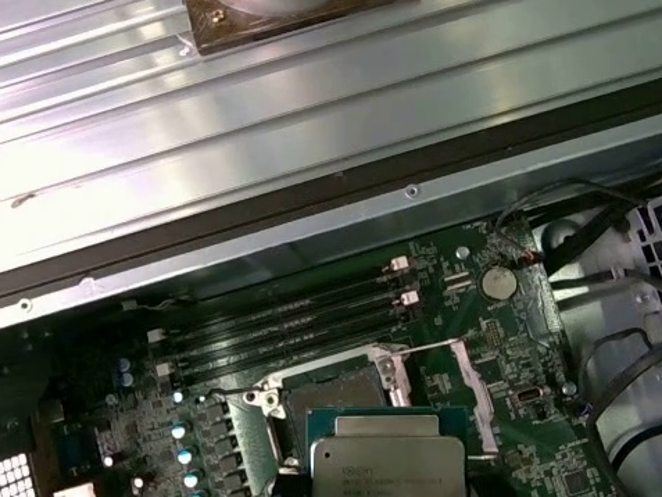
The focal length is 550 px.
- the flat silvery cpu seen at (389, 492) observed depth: 14.0 centimetres.
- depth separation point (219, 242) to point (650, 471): 12.9 centimetres.
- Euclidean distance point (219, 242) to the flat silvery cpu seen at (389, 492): 9.7 centimetres.
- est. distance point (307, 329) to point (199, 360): 6.7 centimetres.
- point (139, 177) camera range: 37.8 centimetres.
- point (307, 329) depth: 32.8 centimetres.
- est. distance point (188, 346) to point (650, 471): 28.7 centimetres.
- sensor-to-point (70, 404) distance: 32.4 centimetres.
